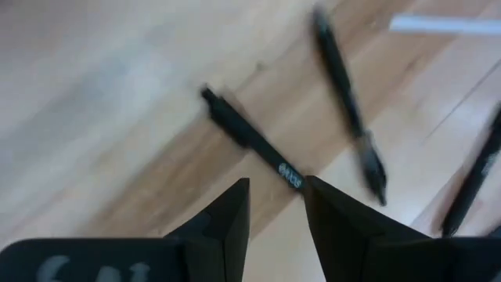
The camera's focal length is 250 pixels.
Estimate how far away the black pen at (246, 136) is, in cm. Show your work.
Real size ≈ 8.4 cm
Edge pixels: (201, 93), (301, 188)
Apparent size = √((301 - 201)² + (188 - 93)²) = 138 px
Distance = focal length × real size / apparent size = 250 × 8.4 / 138 = 15.2 cm
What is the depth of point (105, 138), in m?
0.133
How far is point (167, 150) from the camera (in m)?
0.142
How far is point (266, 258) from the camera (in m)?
0.164
